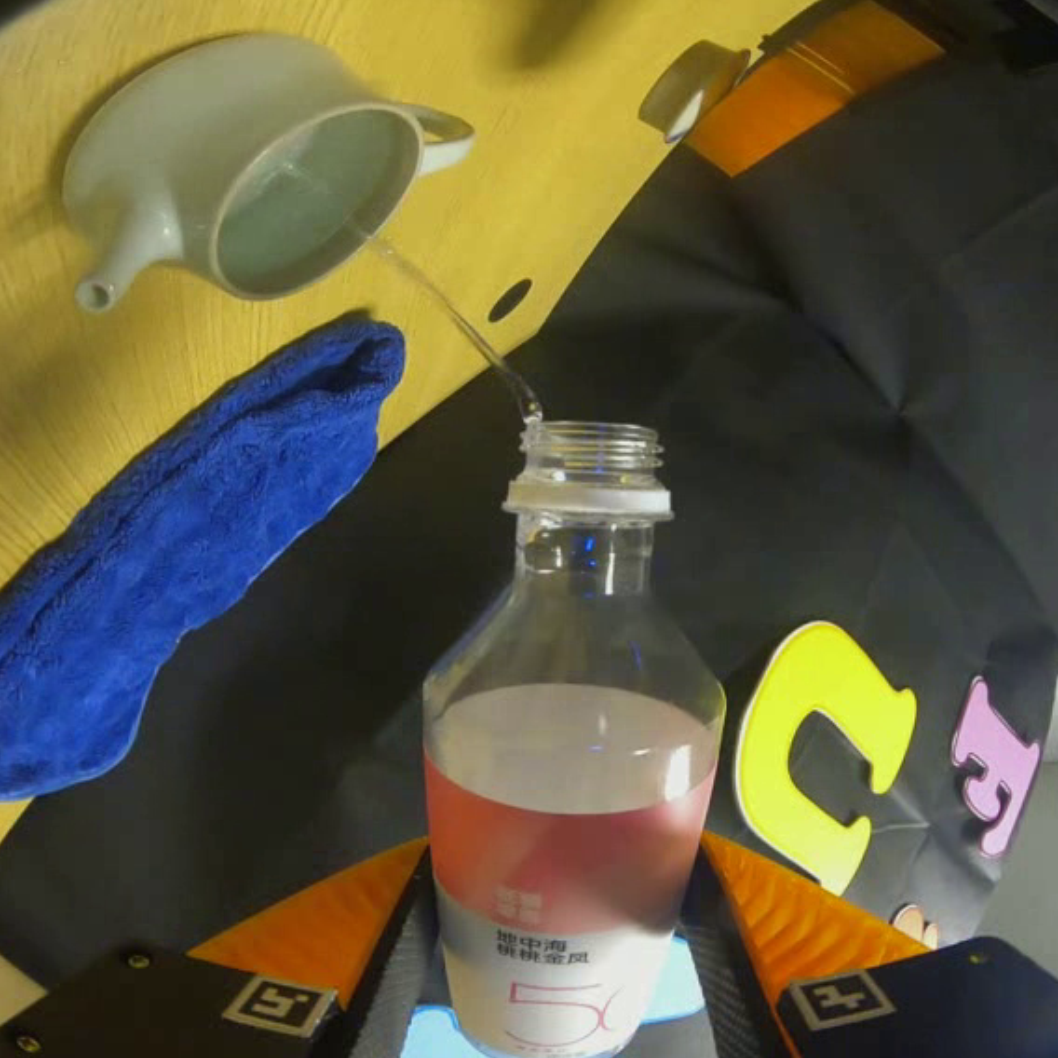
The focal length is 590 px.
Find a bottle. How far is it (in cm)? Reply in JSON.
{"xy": [572, 708], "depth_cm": 8.7}
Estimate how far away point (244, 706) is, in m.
0.413
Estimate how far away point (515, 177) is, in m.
0.285
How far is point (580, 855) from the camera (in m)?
0.084
